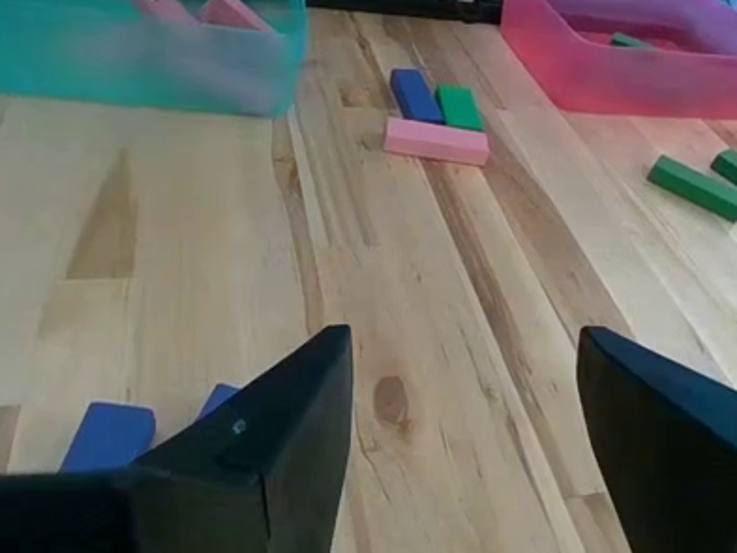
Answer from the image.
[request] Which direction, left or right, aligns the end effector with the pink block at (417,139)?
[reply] left
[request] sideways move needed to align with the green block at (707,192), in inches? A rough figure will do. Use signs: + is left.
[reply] -8
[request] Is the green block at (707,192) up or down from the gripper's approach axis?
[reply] down
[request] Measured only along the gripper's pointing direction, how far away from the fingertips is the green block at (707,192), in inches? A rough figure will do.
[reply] 14
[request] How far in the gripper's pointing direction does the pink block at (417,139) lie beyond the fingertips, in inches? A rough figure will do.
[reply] 13
